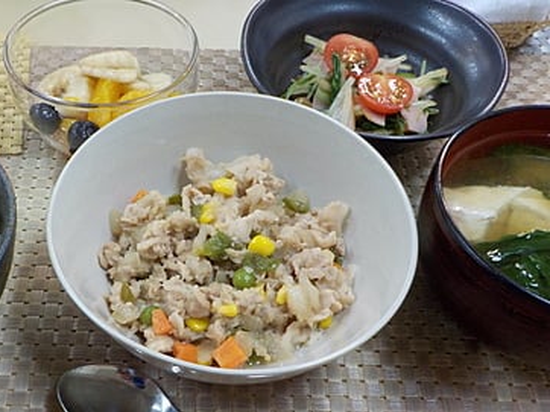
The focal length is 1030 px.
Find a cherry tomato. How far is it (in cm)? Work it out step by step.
Location: (351, 53)
Opposite edges: (325, 44), (377, 61)
Apparent size = sqrt((377 - 325)^2 + (61 - 44)^2) = 55 px
Physical size ≈ 2.6 cm
Depth = focal length * physical size / apparent size = 1030 * 2.6 / 55 = 48.7 cm
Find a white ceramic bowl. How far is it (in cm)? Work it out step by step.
Location: (228, 140)
Opposite edges: (58, 183), (417, 237)
Apparent size = sqrt((417 - 58)^2 + (237 - 183)^2) = 363 px
Physical size ≈ 14.3 cm
Depth = focal length * physical size / apparent size = 1030 * 14.3 / 363 = 40.6 cm
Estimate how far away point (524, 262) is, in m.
0.384
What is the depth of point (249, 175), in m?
0.415
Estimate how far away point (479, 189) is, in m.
0.415
